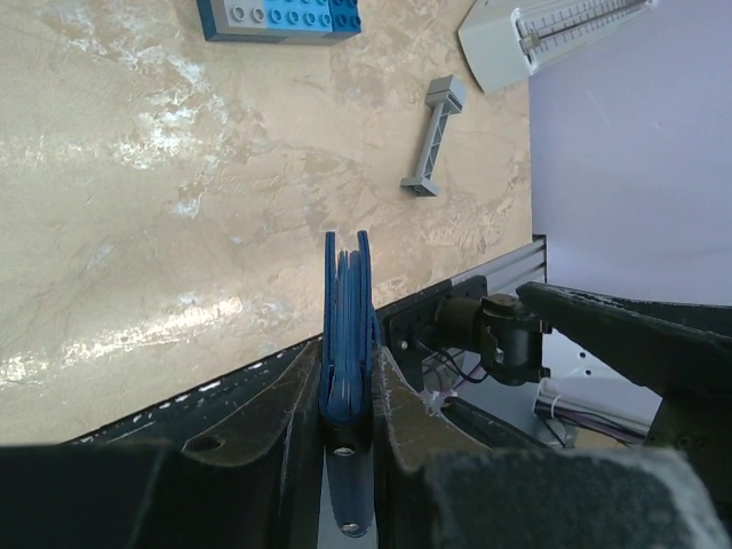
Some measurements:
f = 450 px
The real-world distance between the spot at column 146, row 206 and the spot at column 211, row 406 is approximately 0.167 m.
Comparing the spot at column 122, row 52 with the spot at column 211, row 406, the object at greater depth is the spot at column 211, row 406.
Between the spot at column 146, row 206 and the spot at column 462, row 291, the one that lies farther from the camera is the spot at column 462, row 291.
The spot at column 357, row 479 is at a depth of 0.121 m.
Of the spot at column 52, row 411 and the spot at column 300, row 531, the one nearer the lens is the spot at column 300, row 531.
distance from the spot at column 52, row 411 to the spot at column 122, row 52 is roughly 0.243 m
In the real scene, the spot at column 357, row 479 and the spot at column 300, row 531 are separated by 0.046 m, point to point.
